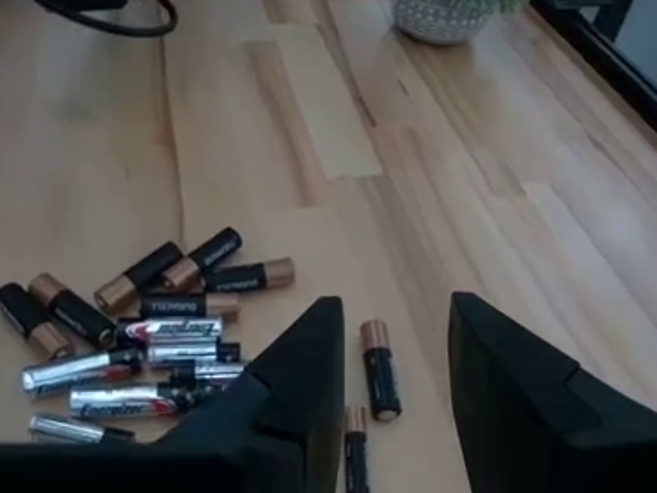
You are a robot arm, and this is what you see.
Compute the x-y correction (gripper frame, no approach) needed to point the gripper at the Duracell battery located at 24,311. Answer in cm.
15.4 cm to the left, 8.0 cm down
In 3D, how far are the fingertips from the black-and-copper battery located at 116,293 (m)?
0.217 m
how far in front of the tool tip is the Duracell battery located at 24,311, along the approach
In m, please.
0.146 m
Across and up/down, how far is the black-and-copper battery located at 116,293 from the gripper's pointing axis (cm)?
11.6 cm to the left, 8.0 cm down
